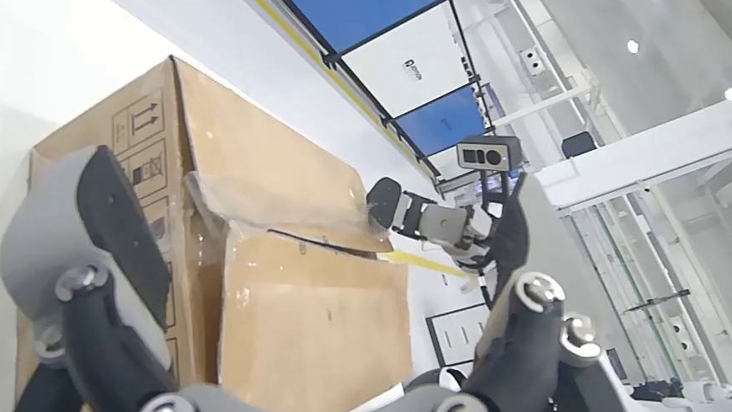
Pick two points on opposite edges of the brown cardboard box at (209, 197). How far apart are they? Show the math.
Physical size ~ 28.9 cm
Edge pixels: (127, 86), (360, 403)
Size in the image = sqrt((360 - 127)**2 + (403 - 86)**2) = 393 px
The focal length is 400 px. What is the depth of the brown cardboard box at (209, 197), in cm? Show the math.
Distance from the camera = focal length * physical size / size in the image = 400 * 28.9 / 393 = 29.4 cm
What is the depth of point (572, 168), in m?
6.336
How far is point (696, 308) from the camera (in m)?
5.614
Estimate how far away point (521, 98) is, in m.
6.906
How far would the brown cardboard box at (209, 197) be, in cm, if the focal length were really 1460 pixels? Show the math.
Distance from the camera = focal length * physical size / size in the image = 1460 * 28.9 / 393 = 107.4 cm
